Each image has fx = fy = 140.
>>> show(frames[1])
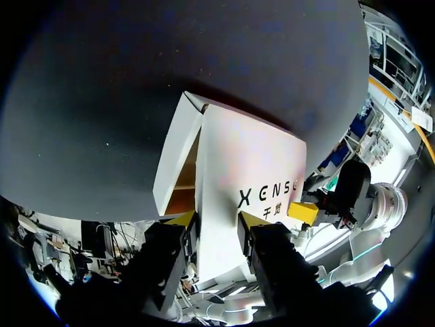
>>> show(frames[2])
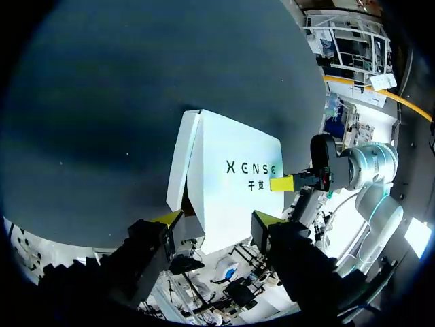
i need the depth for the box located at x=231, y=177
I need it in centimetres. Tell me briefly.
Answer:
About 16.9 cm.
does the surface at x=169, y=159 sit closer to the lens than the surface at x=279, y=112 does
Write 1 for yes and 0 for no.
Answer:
1
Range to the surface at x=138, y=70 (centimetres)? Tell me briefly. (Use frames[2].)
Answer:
Looks like 12.7 cm.
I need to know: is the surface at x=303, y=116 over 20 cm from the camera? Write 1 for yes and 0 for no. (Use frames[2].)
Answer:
1
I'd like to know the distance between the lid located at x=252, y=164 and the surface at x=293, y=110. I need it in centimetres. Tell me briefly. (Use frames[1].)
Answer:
They're about 14.8 cm apart.
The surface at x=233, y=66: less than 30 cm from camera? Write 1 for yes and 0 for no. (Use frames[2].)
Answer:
1
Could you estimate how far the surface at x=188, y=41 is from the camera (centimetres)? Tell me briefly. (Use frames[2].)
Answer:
14.4 cm from the camera.
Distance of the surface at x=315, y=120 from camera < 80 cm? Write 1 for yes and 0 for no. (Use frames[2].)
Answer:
1
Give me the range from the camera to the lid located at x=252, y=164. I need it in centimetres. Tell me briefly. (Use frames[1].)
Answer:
It's 10.8 cm away.
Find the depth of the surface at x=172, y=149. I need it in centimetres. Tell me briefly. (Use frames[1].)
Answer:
Around 10.9 cm.
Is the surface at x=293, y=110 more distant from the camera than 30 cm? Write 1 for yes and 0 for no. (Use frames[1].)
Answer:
0
